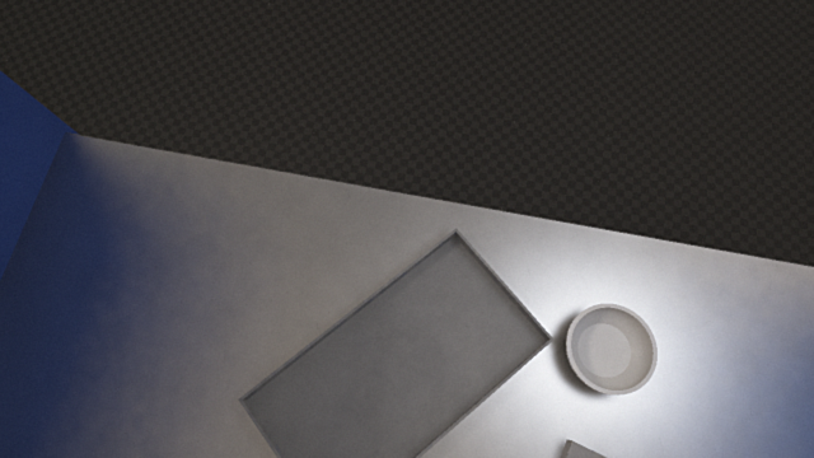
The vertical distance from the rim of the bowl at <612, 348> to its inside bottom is 1.0 inches.
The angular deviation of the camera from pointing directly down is 18 deg.
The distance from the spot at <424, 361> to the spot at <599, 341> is 8.4 inches.
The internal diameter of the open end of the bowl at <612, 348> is 3.7 inches.
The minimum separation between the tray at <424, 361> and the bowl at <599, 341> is 0.5 inches.
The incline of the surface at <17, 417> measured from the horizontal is 0 deg.
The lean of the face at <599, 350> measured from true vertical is 90 deg.
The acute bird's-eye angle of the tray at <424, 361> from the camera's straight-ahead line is 52 deg.
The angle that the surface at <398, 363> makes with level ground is 0 deg.
